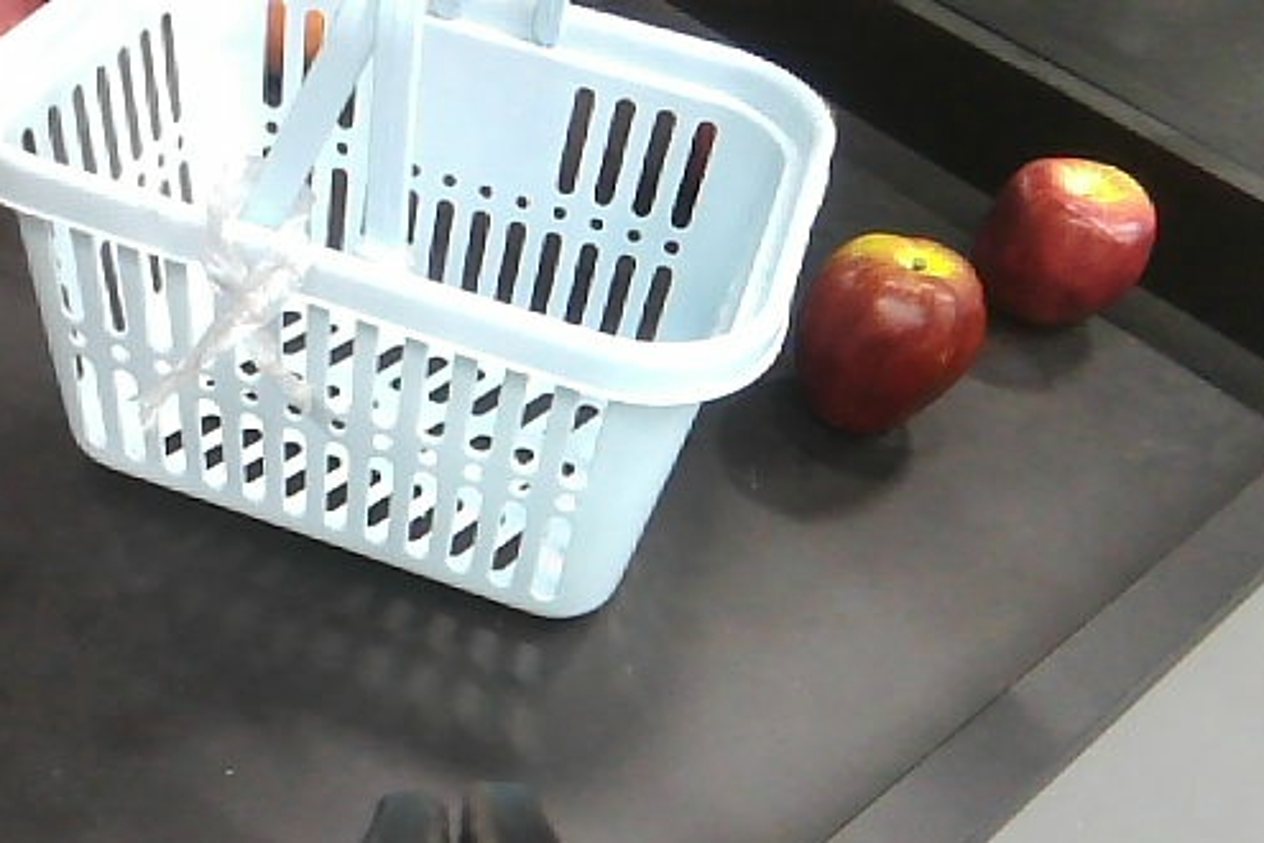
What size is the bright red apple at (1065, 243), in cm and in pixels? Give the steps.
Actual size ≈ 7.5 cm
Edges: (994, 207), (1137, 279)
Size in the image = √((1137 - 994)² + (279 - 207)²) = 160 px
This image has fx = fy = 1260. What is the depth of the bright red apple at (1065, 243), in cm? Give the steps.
Distance = focal length × actual size / size in the image = 1260 × 7.5 / 160 = 59.1 cm
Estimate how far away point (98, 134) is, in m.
0.459
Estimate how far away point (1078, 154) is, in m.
0.670
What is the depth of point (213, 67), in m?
0.507
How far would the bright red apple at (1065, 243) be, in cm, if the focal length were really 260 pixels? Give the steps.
Distance = focal length × actual size / size in the image = 260 × 7.5 / 160 = 12.2 cm
